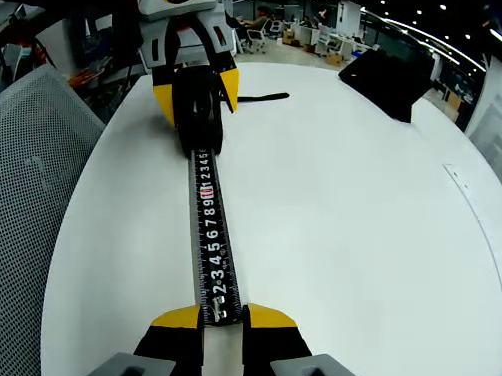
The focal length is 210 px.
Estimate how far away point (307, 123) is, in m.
0.26
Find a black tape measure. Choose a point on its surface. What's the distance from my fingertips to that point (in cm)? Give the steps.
Where the fingertips would meet: at (230, 298), depth ≈ 12.5 cm
Black tape measure: at (220, 302), depth ≈ 11.6 cm
Ahead = object depth − fingertip depth = 11.6 − 12.5 = -0.9 cm
Right of the fingertips ≈ -0.6 cm
Down from the fingertips ≈ -0.2 cm
Total distance = √(ahead² + right² + down²) = √((-0.9)² + (-0.6)² + (-0.2)²) = 1.1 cm
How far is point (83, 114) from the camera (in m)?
0.27
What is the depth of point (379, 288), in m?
0.12
